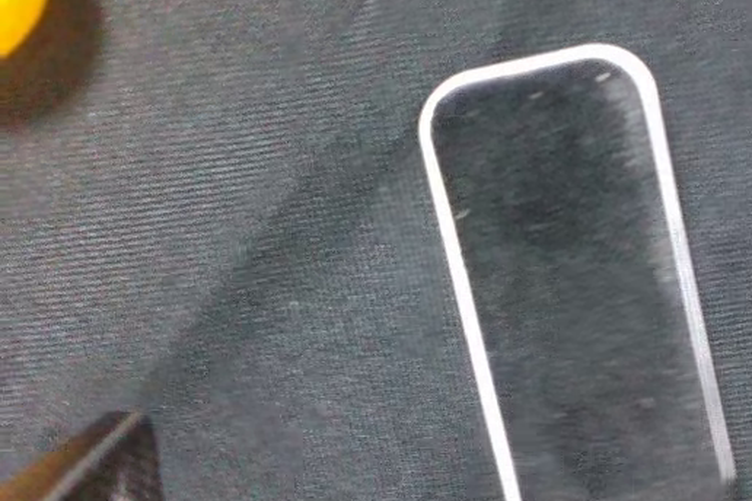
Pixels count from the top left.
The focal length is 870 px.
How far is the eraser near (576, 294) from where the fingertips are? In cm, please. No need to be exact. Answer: 12
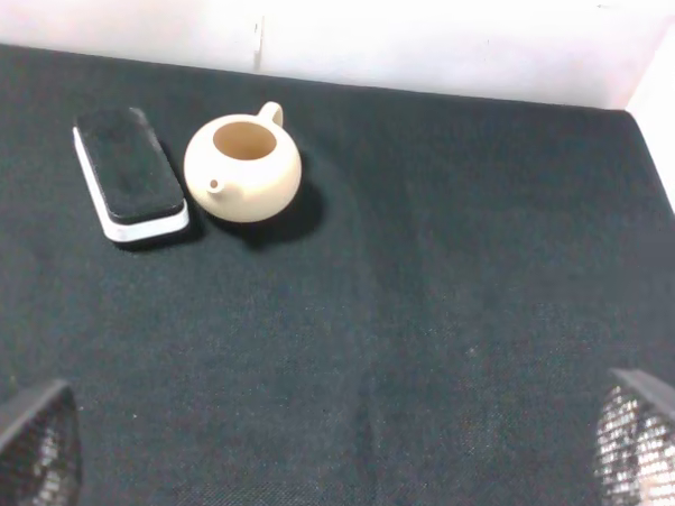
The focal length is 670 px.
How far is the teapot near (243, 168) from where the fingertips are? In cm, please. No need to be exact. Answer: 36
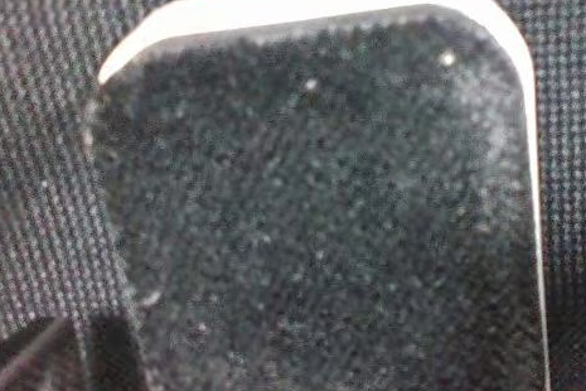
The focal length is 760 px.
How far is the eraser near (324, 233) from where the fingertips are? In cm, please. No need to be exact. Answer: 3
